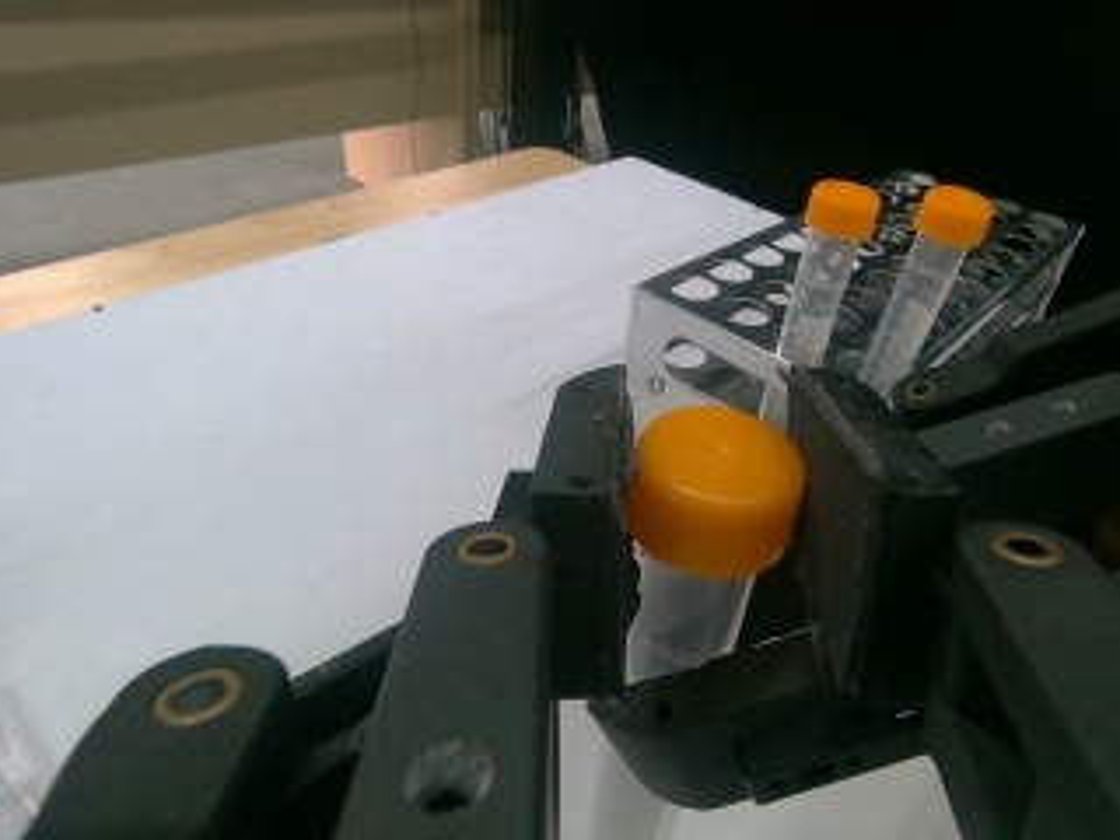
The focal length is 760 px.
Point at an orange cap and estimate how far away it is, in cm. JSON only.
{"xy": [957, 211], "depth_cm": 22.5}
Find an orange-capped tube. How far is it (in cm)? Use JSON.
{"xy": [715, 491], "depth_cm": 9.4}
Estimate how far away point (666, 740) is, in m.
0.099
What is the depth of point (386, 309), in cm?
39.1
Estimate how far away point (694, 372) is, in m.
0.292
